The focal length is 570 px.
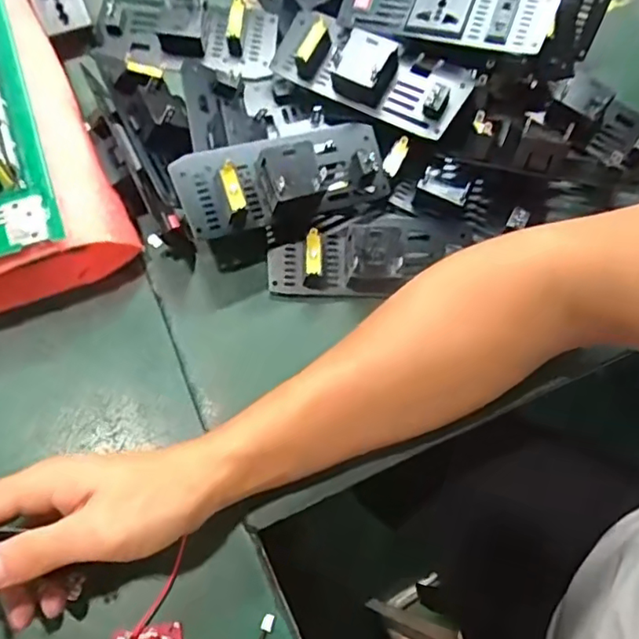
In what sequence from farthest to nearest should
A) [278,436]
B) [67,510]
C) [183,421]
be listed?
[183,421] > [278,436] > [67,510]

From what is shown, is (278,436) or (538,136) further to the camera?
(538,136)

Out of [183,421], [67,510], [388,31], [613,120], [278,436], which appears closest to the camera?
[67,510]

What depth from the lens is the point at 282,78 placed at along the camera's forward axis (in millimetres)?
435

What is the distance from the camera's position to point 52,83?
39.9 centimetres

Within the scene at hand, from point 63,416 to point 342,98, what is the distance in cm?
29.1

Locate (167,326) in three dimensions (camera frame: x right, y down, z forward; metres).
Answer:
(-0.104, 0.007, 0.387)

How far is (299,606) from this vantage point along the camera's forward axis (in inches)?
37.66

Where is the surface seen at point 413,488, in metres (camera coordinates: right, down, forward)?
(0.087, 0.162, 0.534)

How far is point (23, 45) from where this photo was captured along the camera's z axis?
40.3 cm

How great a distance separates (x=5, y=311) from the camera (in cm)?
38.0

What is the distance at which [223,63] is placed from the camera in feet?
1.507

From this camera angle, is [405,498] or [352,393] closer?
[352,393]

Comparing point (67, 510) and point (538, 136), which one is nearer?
point (67, 510)

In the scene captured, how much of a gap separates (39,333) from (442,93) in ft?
1.031

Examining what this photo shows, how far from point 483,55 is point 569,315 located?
198 millimetres

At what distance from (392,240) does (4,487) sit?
26.9 cm

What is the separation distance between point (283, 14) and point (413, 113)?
0.474ft

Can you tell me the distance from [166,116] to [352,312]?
179 mm

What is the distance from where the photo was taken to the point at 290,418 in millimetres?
314

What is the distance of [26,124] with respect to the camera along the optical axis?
0.367 m

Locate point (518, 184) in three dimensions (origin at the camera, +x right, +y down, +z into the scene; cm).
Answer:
(14.4, -9.7, 43.1)

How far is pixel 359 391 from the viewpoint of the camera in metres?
0.321
